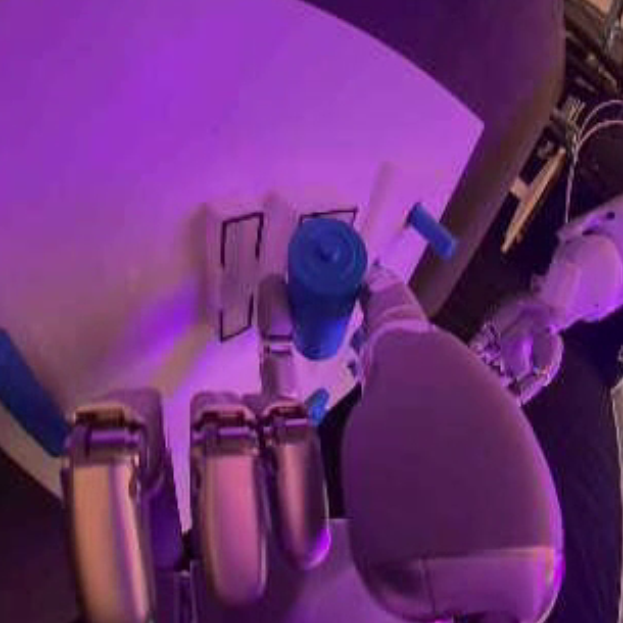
Q1. The point at (229, 223) — depth? Answer in a sentence.
A1. Judging by eye, the point at (229, 223) is 10.4 cm from the camera.

Q2. So how far is the point at (456, 154) from the point at (229, 223)? Answer in a sentence.
A2. From the point at (456, 154) to the point at (229, 223) it is 23.0 cm.

Q3. The point at (303, 166) is how far from the camera? Answer in a sentence.
A3. The point at (303, 166) lies at roughly 12.7 cm from the camera.

Q4. the point at (297, 107) further than 6.4 cm from cam
A4. Yes

Q5. How far away does the point at (456, 154) sit from the point where this was shot? Answer in a sentence.
A5. The distance between the camera and the point at (456, 154) comes out to 22.9 cm.

